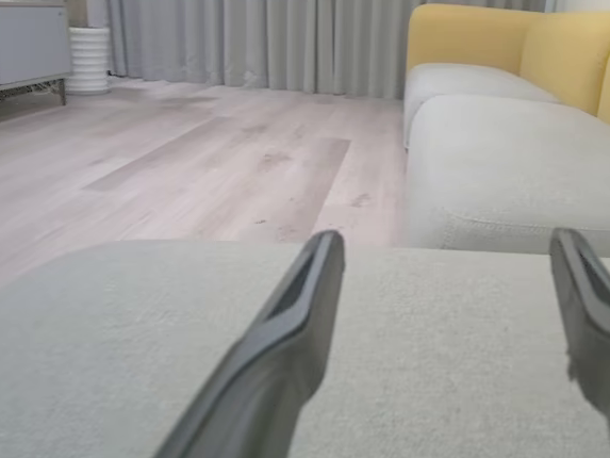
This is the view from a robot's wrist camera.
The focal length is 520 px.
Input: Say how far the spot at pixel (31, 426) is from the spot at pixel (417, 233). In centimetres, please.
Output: 53.9 cm
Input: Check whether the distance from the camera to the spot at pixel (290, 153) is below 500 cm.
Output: yes
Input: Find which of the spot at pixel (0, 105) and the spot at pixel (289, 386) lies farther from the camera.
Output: the spot at pixel (0, 105)
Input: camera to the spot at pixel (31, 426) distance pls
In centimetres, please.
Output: 29.8 cm
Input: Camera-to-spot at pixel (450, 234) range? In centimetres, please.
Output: 66.7 cm
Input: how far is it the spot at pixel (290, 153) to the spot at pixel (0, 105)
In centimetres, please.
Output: 155.5 cm
